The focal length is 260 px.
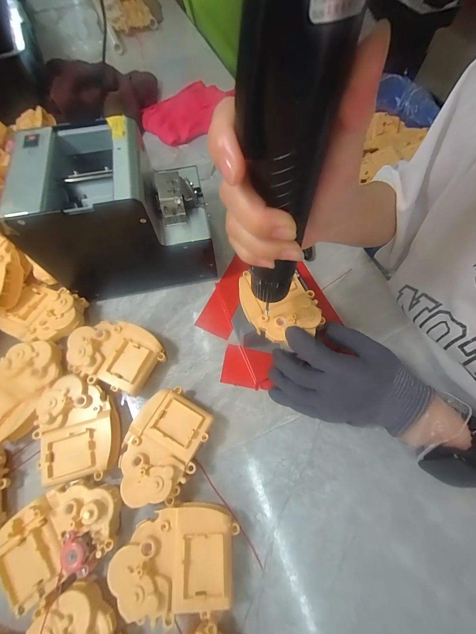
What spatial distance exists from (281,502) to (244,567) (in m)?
0.060

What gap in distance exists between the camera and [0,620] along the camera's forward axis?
0.739 feet

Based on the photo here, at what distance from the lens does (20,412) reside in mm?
270

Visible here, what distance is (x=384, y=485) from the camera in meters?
0.259

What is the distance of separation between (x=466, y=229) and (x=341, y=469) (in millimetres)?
248

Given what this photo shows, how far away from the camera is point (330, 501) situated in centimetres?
25.4

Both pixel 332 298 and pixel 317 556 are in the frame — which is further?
pixel 332 298

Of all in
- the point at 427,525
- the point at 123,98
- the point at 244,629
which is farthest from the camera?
the point at 123,98

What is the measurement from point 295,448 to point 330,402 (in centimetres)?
6.4

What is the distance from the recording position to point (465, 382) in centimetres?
26.8

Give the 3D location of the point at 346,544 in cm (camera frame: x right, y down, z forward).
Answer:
(9.9, 20.7, 24.1)

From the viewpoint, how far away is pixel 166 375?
31.1 centimetres

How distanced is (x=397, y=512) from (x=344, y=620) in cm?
9.6

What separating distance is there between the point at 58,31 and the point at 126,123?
727 millimetres

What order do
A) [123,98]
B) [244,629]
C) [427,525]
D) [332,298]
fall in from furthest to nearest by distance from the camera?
[123,98] > [332,298] > [427,525] > [244,629]

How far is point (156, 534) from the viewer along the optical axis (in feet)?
0.739

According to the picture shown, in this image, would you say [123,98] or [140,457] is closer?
[140,457]

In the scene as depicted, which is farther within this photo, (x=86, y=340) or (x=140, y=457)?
(x=86, y=340)

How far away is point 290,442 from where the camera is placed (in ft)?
0.904

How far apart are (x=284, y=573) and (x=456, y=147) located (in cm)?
39.5

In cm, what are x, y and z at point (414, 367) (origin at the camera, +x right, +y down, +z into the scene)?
(20.5, 5.9, 30.8)

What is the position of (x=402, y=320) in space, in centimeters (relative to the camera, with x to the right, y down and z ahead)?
(20.5, 0.5, 32.9)

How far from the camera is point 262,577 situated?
0.766 feet
